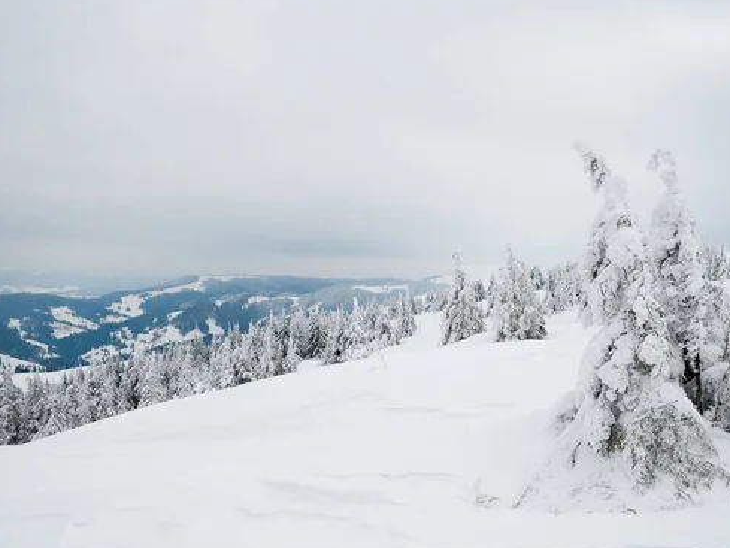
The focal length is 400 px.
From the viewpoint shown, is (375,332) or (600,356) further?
(375,332)

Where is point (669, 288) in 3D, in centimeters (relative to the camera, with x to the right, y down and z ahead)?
(571, 29, 742)

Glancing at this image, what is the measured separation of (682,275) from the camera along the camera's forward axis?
7.43 m

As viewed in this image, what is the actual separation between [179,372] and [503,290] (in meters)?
60.2

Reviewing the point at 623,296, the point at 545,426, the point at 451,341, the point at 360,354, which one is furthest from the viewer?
the point at 360,354

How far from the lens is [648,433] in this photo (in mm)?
6248

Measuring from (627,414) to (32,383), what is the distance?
94.2 meters

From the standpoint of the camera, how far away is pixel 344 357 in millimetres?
52342

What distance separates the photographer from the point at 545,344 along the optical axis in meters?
18.5

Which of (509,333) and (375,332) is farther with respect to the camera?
(375,332)

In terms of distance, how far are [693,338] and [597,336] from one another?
1948 millimetres

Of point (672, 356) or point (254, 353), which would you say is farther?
point (254, 353)

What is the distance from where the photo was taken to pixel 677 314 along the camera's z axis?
300 inches

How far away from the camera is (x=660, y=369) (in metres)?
6.42

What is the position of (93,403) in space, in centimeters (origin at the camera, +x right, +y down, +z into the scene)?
(-3953, 1893, 5961)

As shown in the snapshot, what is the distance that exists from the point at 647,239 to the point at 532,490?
5.00 metres

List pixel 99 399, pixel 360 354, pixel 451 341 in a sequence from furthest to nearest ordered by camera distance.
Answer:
pixel 99 399
pixel 360 354
pixel 451 341

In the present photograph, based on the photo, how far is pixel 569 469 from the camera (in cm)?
684

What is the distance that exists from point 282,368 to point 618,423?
2266 inches

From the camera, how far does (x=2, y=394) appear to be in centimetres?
6885

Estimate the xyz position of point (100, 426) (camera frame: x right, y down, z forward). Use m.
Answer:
(-7.91, 4.56, 12.26)

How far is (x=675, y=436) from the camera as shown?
243 inches

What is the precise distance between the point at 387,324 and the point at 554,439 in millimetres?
66401
